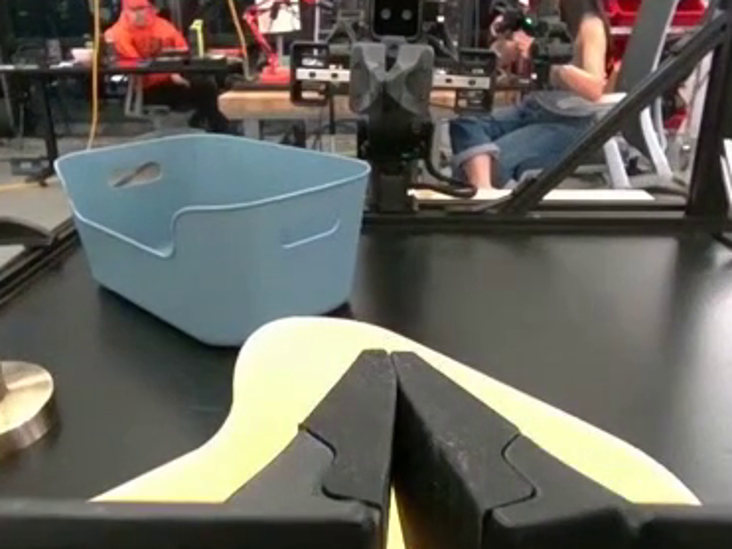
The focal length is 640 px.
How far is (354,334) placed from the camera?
0.270 metres

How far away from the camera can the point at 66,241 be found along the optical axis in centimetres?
72.1

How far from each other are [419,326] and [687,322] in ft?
0.758

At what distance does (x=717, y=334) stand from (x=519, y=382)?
19.6 centimetres

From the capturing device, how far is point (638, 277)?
66.3 cm

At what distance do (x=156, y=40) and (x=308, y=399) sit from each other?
3.197 m

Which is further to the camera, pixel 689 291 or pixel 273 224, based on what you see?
pixel 689 291

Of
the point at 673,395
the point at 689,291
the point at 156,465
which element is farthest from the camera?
the point at 689,291

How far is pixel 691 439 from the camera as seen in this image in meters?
0.408

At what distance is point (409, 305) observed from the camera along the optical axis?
1.967 feet

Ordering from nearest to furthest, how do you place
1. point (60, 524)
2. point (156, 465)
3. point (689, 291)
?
point (60, 524) → point (156, 465) → point (689, 291)

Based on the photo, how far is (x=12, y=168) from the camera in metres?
4.288

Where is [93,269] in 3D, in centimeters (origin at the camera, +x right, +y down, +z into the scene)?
(-26.6, -0.5, 60.9)

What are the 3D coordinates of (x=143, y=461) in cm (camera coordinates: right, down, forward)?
(-13.7, 11.4, 38.3)

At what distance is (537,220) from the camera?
0.824 metres

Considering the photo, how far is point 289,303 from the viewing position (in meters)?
0.525

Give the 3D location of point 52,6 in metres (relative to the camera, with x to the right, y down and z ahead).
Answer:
(-1.899, -1.617, 3.736)

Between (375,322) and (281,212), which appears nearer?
(281,212)

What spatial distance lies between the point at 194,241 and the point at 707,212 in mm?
646

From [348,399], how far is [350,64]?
22.09 inches

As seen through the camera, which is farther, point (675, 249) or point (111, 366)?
point (675, 249)

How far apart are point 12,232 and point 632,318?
0.649 metres

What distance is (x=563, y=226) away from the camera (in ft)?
2.693
